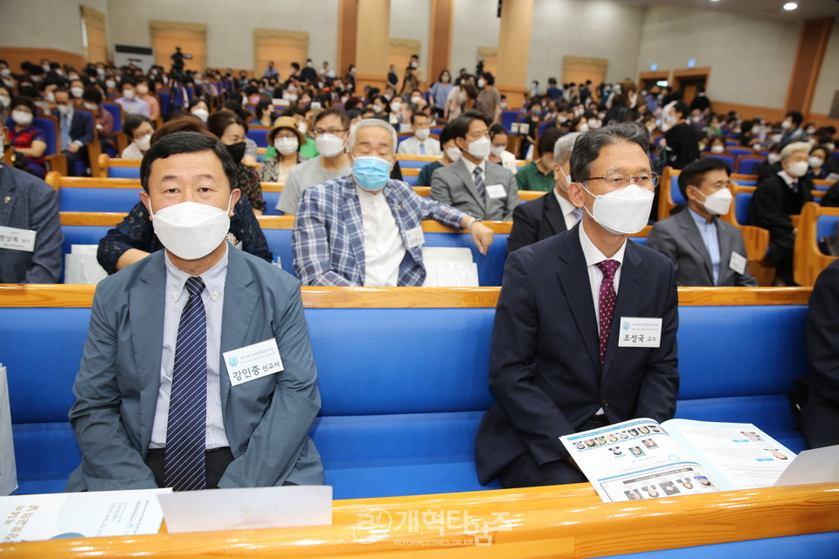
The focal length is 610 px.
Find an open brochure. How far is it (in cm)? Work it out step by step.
Location: (676, 458)
Endpoints: (572, 457), (793, 457)
Size in the image = 793 - 572 = 221 px
True size ≈ 36.4 cm
Depth = focal length · true size / size in the image = 610 · 36.4 / 221 = 100.5 cm
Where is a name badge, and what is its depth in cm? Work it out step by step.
Location: (253, 362)
Endpoints: (227, 369), (279, 353)
Size in the image = √((279 - 227)² + (369 - 353)²) = 54 px
True size ≈ 9.5 cm
Depth = focal length · true size / size in the image = 610 · 9.5 / 54 = 107.3 cm
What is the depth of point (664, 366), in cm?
122.7
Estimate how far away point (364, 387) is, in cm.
130.9
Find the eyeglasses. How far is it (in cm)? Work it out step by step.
Location: (627, 180)
Endpoints: (579, 181), (657, 180)
Size in the image = √((657 - 579)² + (181 - 180)²) = 78 px
True size ≈ 15.7 cm
Depth = focal length · true size / size in the image = 610 · 15.7 / 78 = 122.8 cm
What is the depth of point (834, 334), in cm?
133.3
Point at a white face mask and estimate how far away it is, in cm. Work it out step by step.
Location: (191, 228)
Endpoints: (155, 231), (229, 225)
Size in the image = √((229 - 155)² + (231 - 225)²) = 74 px
True size ≈ 12.9 cm
Depth = focal length · true size / size in the image = 610 · 12.9 / 74 = 106.3 cm
